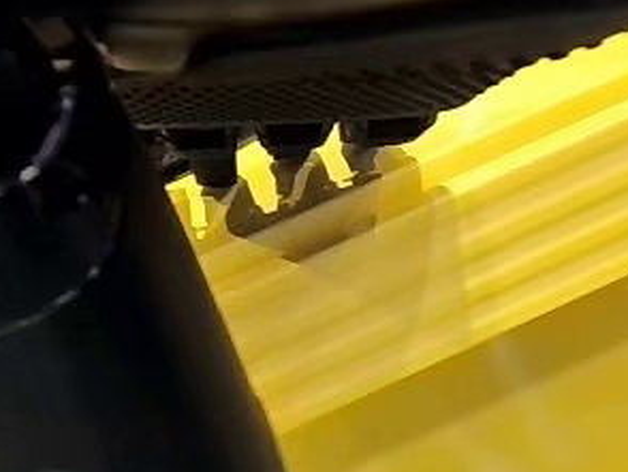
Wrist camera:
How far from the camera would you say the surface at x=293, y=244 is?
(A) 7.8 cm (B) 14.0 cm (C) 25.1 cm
B
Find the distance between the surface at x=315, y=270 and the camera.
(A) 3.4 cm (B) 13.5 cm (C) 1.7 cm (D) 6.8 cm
B
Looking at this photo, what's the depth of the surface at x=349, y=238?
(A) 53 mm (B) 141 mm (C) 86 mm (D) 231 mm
B
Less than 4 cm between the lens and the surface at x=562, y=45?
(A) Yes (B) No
B
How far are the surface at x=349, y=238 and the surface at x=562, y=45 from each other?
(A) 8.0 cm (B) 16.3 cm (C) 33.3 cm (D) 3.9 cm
A
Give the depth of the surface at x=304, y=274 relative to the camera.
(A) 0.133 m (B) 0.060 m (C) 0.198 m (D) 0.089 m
A
